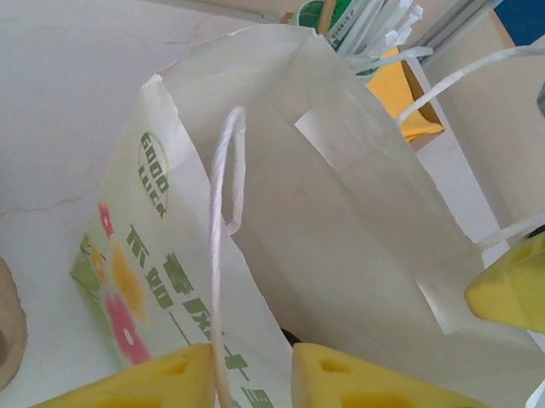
In 3D, how far are the fingertips from the paper bag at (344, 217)? Answer: I'd put it at 199 mm.
